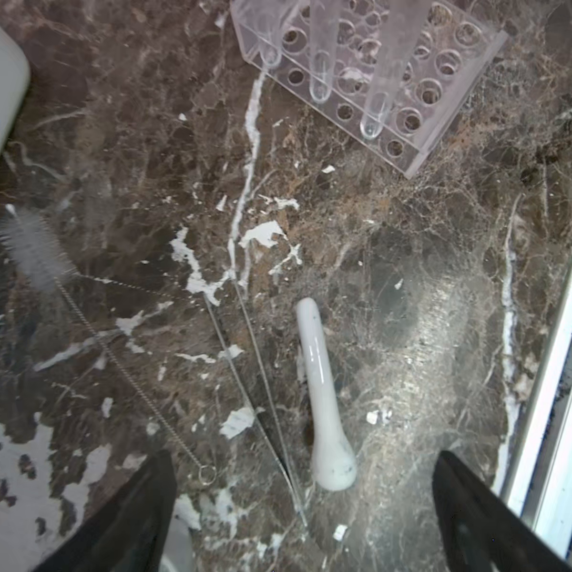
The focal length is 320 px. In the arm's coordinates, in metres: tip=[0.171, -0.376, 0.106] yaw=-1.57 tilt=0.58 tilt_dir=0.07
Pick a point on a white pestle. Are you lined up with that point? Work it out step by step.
White pestle: at (321, 386)
Spot straight below the gripper: (305, 395)
Error right in the picture ≈ 0.009 m
Error up in the picture ≈ 0.007 m
Picture right, in the arm's axes = (cos(yaw), sin(yaw)) = (cos(-1.57), sin(-1.57)) = (0.001, -1.000)
Picture up, in the arm's axes = (-sin(yaw), cos(yaw)) = (1.000, 0.001)
Move = error right × picture right + error up × picture up = 0.009 × (0.001, -1.000) + 0.007 × (1.000, 0.001) = (0.007, -0.009) m
New position = tip + move = (0.171, -0.376) + (0.007, -0.009) = (0.178, -0.385) m
Length of the move = √(0.007² + (-0.009)²) = 0.011 m
Lined up (within 0.02 m)? 0.011 < 0.02, so yes
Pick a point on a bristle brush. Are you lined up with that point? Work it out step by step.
Bristle brush: at (35, 250)
Spot straight below the gripper: (305, 395)
Error right in the picture ≈ -0.171 m
Error up in the picture ≈ 0.083 m
Picture right, in the arm's axes = (cos(yaw), sin(yaw)) = (cos(-1.57), sin(-1.57)) = (0.001, -1.000)
Picture up, in the arm's axes = (-sin(yaw), cos(yaw)) = (1.000, 0.001)
Move = error right × picture right + error up × picture up = -0.171 × (0.001, -1.000) + 0.083 × (1.000, 0.001) = (0.083, 0.171) m
New position = tip + move = (0.171, -0.376) + (0.083, 0.171) = (0.254, -0.205) m
Length of the move = √(0.083² + 0.171²) = 0.190 m
Lined up (within 0.02 m)? 0.190 ≥ 0.02, so no
